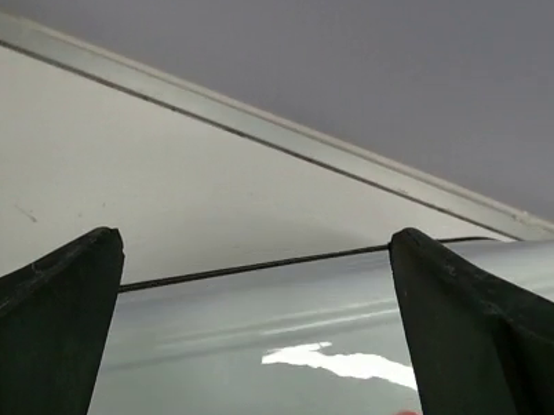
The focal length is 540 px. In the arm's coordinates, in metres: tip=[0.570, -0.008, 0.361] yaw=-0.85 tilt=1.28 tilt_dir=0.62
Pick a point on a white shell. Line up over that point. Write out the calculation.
White shell: pixel (287, 399)
Spot straight below the gripper: (191, 293)
Offset right in the image: about 0.046 m
Offset up in the image: about -0.046 m
Image right, in the arm's axes = (cos(yaw), sin(yaw)) = (cos(-0.85), sin(-0.85)) = (0.660, -0.751)
Image up, in the arm's axes = (-sin(yaw), cos(yaw)) = (0.751, 0.660)
Move = offset right * image right + offset up * image up = 0.046 * (0.660, -0.751) + (-0.046) * (0.751, 0.660) = (-0.004, -0.065) m
Target = tip + move = (0.570, -0.008) + (-0.004, -0.065) = (0.566, -0.073) m
Distance to move = sqrt((-0.004)^2 + (-0.065)^2) = 0.065 m
Already lined up (within 0.02 m)? 0.065 >= 0.02, so no
